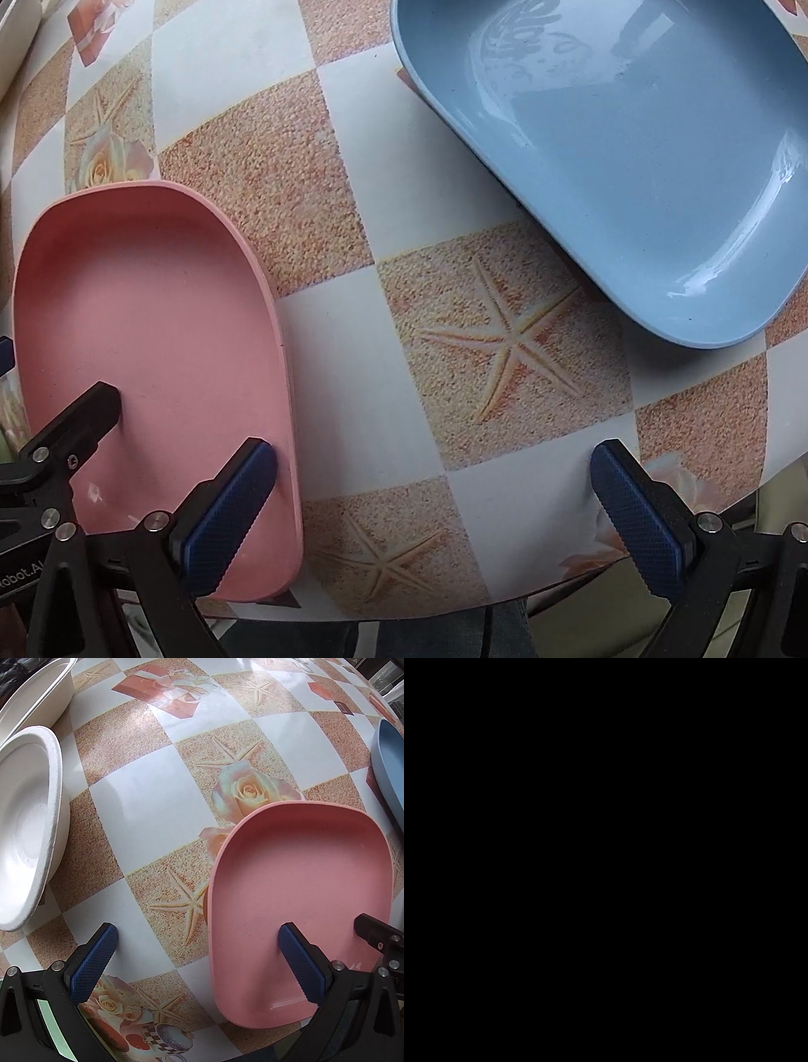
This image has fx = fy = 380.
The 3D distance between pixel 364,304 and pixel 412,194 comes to 3.5 cm.
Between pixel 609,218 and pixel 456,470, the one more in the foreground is pixel 609,218.
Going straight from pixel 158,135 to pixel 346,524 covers 16.3 cm.
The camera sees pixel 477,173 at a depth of 10.1 cm.
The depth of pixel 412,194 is 10.3 cm.
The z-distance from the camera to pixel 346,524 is 12.3 cm.
